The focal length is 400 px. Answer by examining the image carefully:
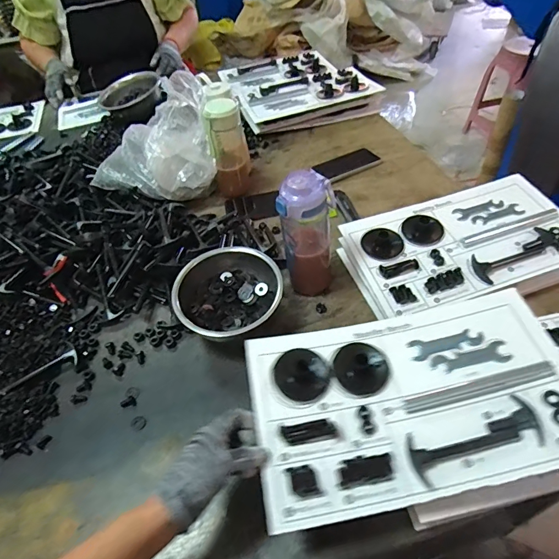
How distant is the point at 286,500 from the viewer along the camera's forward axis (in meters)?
0.410

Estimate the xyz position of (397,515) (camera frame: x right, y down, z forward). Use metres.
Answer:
(0.137, 0.274, 0.449)

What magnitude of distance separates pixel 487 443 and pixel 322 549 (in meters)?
0.219

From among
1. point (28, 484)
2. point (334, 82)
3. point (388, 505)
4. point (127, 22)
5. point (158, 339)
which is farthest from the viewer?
point (127, 22)

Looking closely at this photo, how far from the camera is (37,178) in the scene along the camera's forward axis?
948mm

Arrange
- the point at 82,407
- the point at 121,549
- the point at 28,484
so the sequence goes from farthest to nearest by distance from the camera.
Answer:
the point at 82,407
the point at 28,484
the point at 121,549

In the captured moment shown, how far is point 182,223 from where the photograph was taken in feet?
2.695

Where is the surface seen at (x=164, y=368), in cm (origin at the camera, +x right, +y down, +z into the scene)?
(-18.2, 14.3, 64.0)

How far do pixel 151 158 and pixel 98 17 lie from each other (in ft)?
3.112

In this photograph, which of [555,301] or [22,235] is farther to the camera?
[22,235]

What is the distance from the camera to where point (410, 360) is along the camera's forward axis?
0.503 meters

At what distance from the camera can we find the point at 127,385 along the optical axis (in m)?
0.622

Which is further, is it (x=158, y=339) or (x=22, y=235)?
(x=22, y=235)

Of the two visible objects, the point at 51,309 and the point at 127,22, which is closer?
the point at 51,309

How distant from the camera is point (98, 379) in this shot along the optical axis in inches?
25.03

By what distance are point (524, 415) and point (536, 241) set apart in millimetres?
349

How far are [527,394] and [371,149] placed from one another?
738 millimetres

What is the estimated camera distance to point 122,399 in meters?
0.604

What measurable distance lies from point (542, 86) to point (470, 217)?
487 mm

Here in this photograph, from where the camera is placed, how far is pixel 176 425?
574 millimetres

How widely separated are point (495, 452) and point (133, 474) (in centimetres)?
44.6

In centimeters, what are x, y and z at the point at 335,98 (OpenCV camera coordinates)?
(15.5, -49.5, 113.1)

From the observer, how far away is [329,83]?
3.848ft
